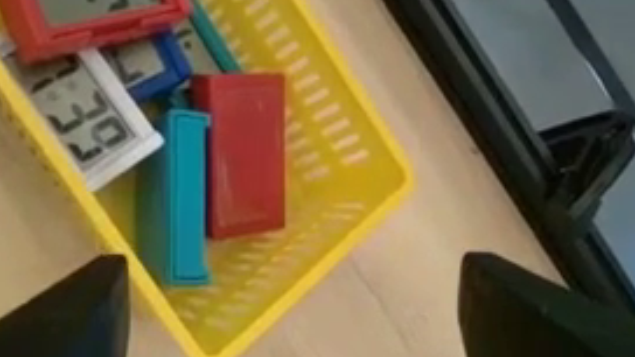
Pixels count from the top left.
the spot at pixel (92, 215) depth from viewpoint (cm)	22.2
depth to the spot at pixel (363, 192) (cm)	29.7
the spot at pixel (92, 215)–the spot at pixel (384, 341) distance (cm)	16.4
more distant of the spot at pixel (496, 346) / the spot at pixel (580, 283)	spot at pixel (580, 283)
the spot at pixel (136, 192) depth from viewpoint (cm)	28.4
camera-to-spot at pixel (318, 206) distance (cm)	30.7
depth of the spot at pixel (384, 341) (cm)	34.1
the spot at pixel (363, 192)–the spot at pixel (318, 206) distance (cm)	2.0
